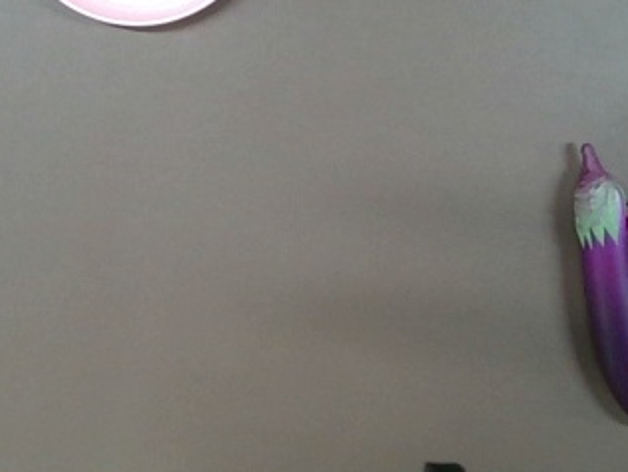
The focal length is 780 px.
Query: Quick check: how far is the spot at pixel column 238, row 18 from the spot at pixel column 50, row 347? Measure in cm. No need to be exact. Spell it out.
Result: Thirty-one centimetres
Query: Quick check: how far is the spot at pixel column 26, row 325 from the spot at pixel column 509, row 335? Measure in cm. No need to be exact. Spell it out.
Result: Forty centimetres
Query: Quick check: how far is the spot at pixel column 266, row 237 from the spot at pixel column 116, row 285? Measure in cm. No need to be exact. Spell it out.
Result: Thirteen centimetres
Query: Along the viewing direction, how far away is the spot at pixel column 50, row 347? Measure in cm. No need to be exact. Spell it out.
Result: Sixty-three centimetres
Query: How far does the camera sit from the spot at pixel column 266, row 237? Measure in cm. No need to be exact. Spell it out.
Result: Sixty-three centimetres
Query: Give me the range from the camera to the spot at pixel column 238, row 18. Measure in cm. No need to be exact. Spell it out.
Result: Fifty-eight centimetres
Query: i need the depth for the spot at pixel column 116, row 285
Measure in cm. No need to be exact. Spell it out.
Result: Sixty-two centimetres
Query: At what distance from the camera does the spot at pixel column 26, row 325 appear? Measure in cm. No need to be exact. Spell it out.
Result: Sixty-three centimetres
